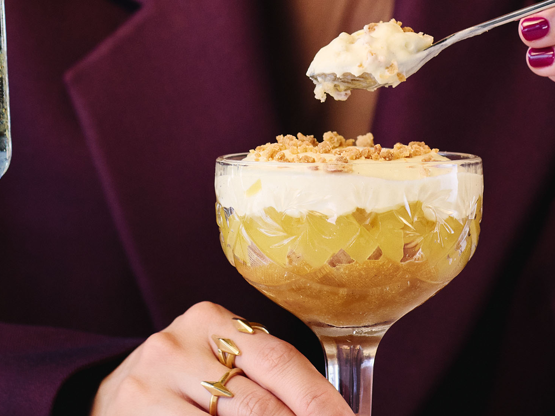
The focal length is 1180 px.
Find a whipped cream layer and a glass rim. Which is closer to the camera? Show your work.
Whipped cream layer: at (350, 187), depth ≈ 40.4 cm
Glass rim: at (448, 154), depth ≈ 45.8 cm
Compare the depths: 40.4 < 45.8
Answer: whipped cream layer
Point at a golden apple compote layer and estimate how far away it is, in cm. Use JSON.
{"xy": [348, 260], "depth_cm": 41.3}
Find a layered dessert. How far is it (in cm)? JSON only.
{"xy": [347, 223], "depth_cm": 40.8}
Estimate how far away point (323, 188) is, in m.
0.405
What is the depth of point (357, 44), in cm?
45.8
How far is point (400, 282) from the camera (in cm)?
42.5
